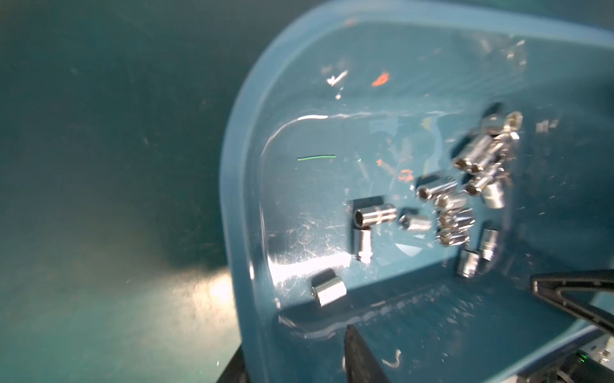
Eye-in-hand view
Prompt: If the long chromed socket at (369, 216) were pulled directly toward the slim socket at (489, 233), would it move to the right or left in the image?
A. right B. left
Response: A.

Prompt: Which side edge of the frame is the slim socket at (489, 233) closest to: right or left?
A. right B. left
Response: A.

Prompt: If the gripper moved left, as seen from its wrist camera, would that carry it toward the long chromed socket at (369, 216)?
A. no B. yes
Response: A.

